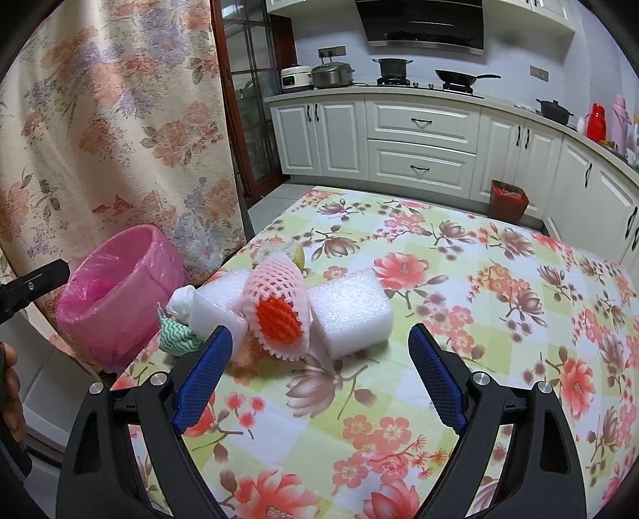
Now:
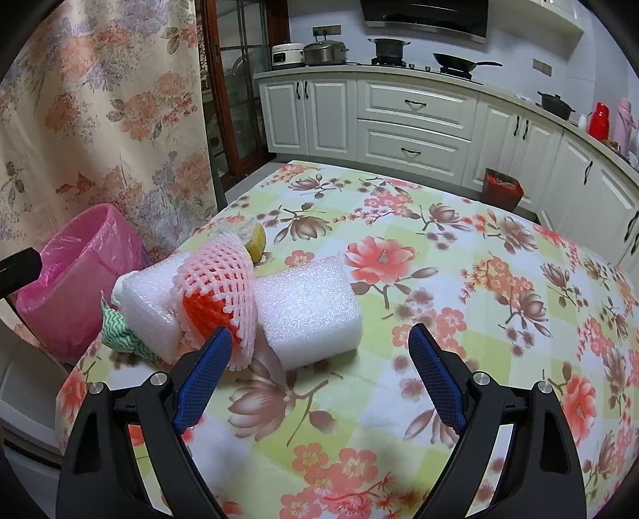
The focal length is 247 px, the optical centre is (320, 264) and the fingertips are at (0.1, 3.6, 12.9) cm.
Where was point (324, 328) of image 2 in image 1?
[364, 324]
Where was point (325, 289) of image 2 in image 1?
[363, 294]
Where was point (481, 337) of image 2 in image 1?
[486, 328]
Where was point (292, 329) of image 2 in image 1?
[339, 326]
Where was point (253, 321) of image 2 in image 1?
[308, 320]
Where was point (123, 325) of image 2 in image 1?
[185, 331]
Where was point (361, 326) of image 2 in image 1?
[392, 321]
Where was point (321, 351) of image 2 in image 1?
[362, 342]
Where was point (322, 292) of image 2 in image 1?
[361, 297]
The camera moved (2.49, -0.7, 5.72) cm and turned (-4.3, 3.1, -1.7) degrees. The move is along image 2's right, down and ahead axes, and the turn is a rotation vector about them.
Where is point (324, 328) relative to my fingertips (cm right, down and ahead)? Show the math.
Same point in image 1: (364, 324)
Lens distortion: too large to triangulate
Estimated depth ~ 15.5 cm
Right of the camera ~ 0.2 cm
Down from the camera ~ 4.2 cm
Offset = (right, down, depth) - fingertips = (0.2, 4.2, 15.5) - (0.1, 3.6, 12.9) = (0.1, 0.6, 2.6) cm
Would closing now pinch that exact spot? no
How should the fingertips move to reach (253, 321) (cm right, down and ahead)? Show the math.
Same point in image 1: (308, 320)
Lens distortion: too large to triangulate
Estimated depth ~ 17.2 cm
Right of the camera ~ -4.9 cm
Down from the camera ~ 4.2 cm
Offset = (right, down, depth) - fingertips = (-4.9, 4.2, 17.2) - (0.1, 3.6, 12.9) = (-5.0, 0.6, 4.3) cm
Would closing now pinch that exact spot? no
